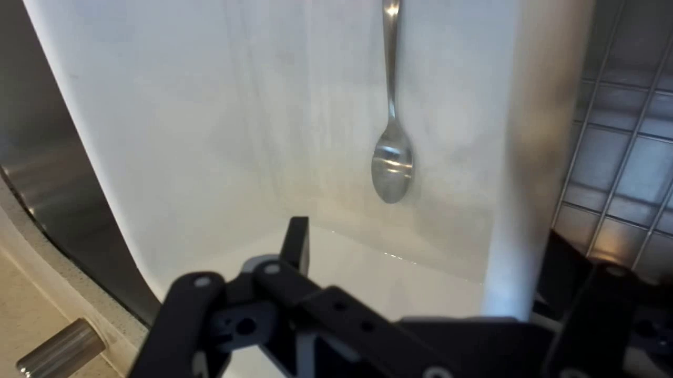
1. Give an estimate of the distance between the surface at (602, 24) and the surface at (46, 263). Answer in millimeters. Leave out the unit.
545
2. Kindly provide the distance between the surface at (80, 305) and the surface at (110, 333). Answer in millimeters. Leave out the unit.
70
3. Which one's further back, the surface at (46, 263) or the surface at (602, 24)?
surface at (46, 263)
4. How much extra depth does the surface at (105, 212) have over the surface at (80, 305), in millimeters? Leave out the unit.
98
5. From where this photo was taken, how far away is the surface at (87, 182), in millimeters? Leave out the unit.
514
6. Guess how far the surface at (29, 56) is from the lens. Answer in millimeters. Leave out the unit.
450
